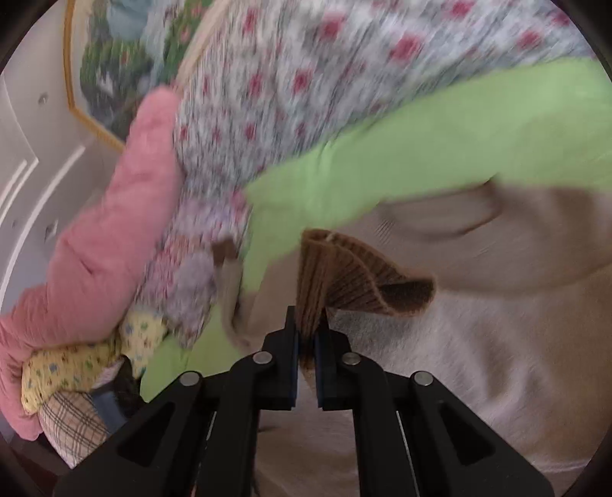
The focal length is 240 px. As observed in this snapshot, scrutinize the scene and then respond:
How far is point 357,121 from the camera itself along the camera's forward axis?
1.041ft

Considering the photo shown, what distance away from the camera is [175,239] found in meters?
0.579

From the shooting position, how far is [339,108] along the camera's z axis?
12.08 inches

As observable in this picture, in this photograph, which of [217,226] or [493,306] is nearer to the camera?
[493,306]

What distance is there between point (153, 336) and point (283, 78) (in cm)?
69.9

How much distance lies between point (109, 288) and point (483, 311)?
75.6cm

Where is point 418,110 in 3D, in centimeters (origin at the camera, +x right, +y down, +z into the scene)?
(15.4, -19.2, 24.9)

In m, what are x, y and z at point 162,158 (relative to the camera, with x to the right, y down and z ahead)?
(-0.401, -0.272, 0.550)

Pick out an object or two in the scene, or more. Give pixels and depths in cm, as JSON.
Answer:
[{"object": "pink pillow", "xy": [114, 229], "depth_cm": 50.2}, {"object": "beige knit sweater", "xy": [478, 363], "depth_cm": 13.7}, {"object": "lime-green sheet", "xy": [420, 152], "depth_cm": 26.4}, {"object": "floral bedcover", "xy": [306, 77], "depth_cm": 27.7}]

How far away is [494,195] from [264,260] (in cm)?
43.4

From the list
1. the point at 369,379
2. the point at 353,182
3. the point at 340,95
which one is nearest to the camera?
the point at 369,379

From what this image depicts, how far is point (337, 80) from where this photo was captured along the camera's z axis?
10.42 inches

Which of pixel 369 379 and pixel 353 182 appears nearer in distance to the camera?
pixel 369 379

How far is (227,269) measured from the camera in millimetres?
587

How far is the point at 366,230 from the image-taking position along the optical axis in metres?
0.298

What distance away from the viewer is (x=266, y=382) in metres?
0.069

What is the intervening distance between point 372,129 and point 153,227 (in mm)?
585

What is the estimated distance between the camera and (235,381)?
62 millimetres
